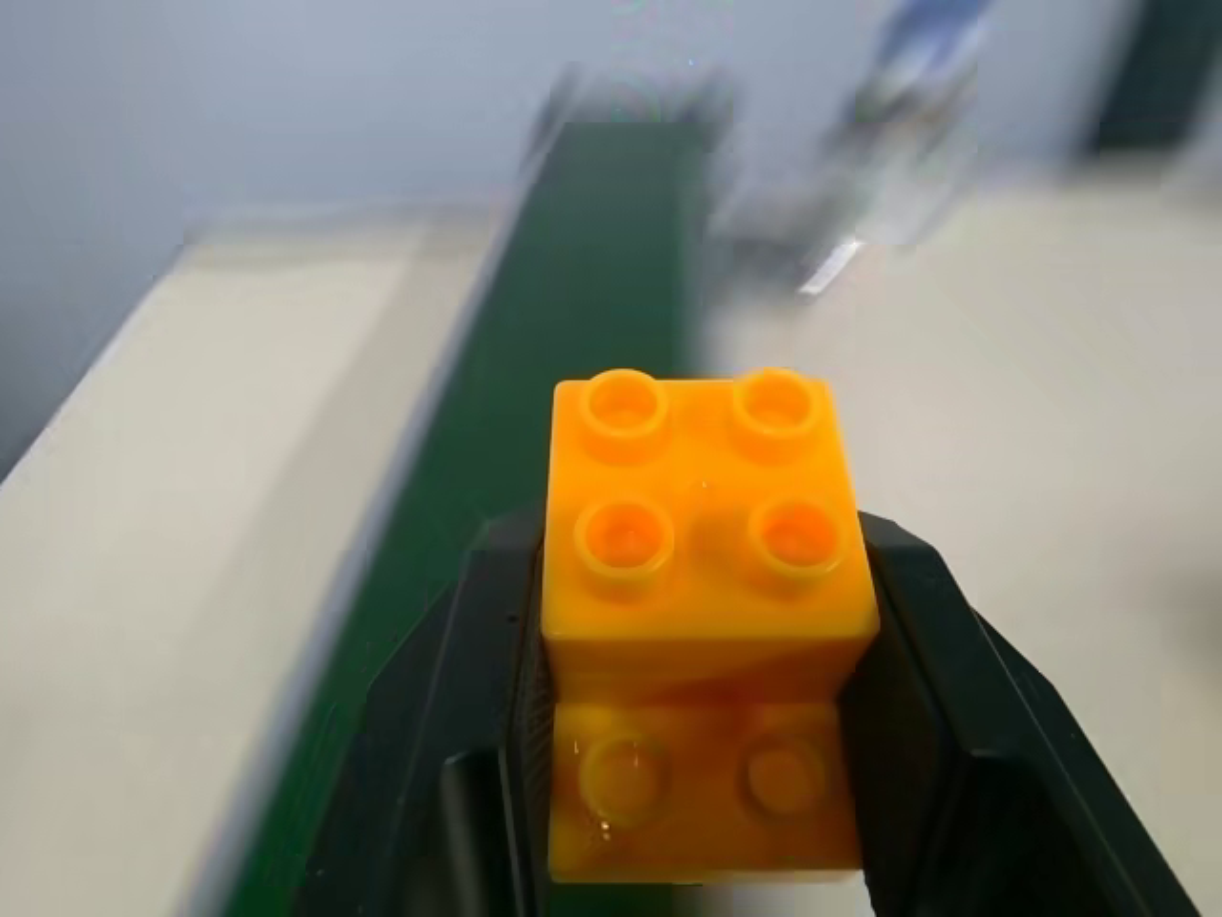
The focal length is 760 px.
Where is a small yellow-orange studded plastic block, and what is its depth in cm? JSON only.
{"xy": [707, 572], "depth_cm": 7.1}
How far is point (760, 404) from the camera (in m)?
0.082
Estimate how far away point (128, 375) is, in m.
0.398
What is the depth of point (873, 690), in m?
0.068
